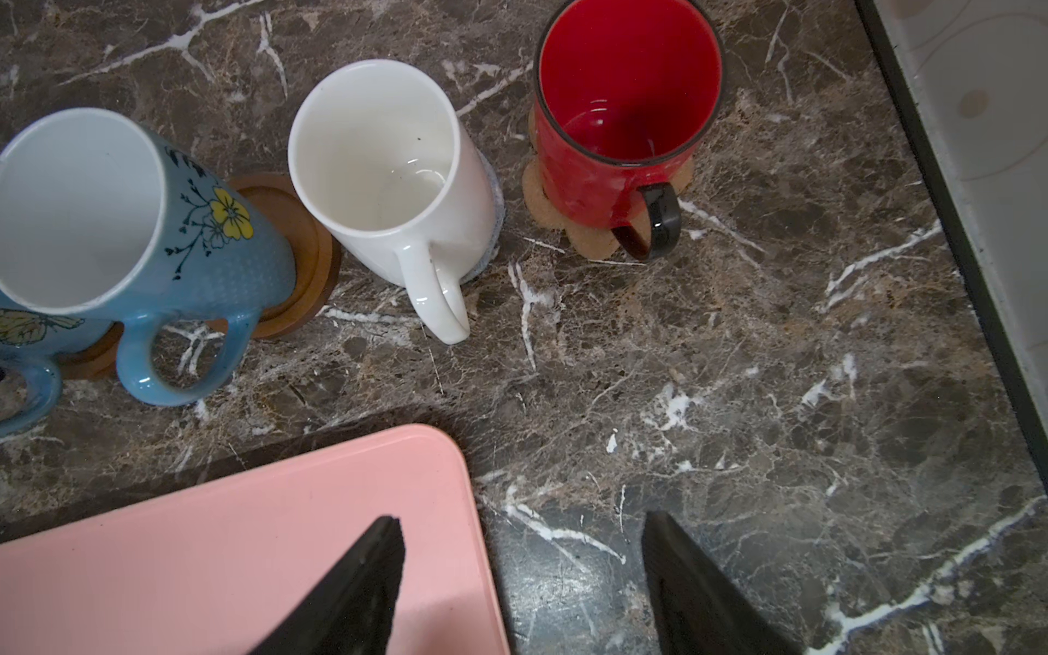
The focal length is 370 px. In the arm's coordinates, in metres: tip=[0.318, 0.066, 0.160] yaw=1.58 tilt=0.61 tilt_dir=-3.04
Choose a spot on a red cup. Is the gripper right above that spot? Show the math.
Red cup: at (627, 62)
Where the gripper would land: (535, 439)
Error right in the picture ≈ 0.056 m
Error up in the picture ≈ 0.202 m
Picture right, in the arm's axes = (cos(yaw), sin(yaw)) = (cos(1.58), sin(1.58)) = (-0.009, 1.000)
Picture up, in the arm's axes = (-sin(yaw), cos(yaw)) = (-1.000, -0.009)
Move = error right * picture right + error up * picture up = 0.056 * (-0.009, 1.000) + 0.202 * (-1.000, -0.009) = (-0.203, 0.054) m
Target = tip + move = (0.318, 0.066) + (-0.203, 0.054) = (0.115, 0.120) m
Distance to move = sqrt((-0.203)^2 + 0.054^2) = 0.210 m
Lined up (within 0.02 m)? 0.210 >= 0.02, so no
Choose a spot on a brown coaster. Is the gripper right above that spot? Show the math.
Brown coaster: at (267, 189)
Where the gripper would land: (535, 439)
Error right in the picture ≈ -0.187 m
Error up in the picture ≈ 0.163 m
Picture right, in the arm's axes = (cos(yaw), sin(yaw)) = (cos(1.58), sin(1.58)) = (-0.009, 1.000)
Picture up, in the arm's axes = (-sin(yaw), cos(yaw)) = (-1.000, -0.009)
Move = error right * picture right + error up * picture up = -0.187 * (-0.009, 1.000) + 0.163 * (-1.000, -0.009) = (-0.161, -0.188) m
Target = tip + move = (0.318, 0.066) + (-0.161, -0.188) = (0.157, -0.122) m
Distance to move = sqrt((-0.161)^2 + (-0.188)^2) = 0.248 m
Lined up (within 0.02 m)? 0.248 >= 0.02, so no
